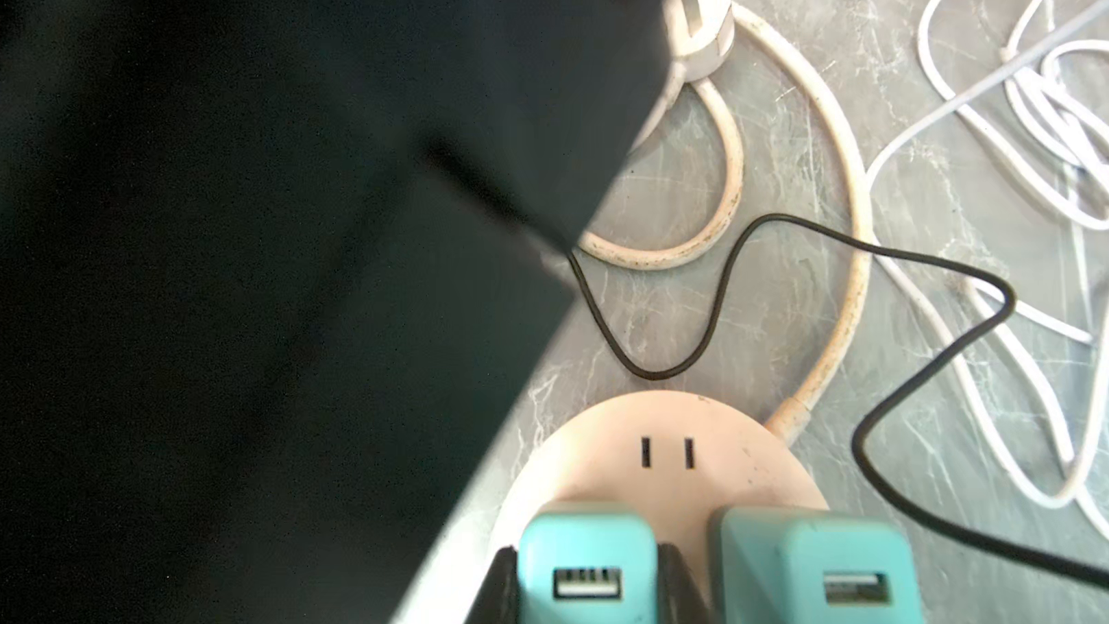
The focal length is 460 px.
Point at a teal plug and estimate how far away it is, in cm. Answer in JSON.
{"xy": [588, 553], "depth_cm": 8.0}
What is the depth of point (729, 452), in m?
0.133
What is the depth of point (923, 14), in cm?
23.4
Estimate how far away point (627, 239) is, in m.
0.187
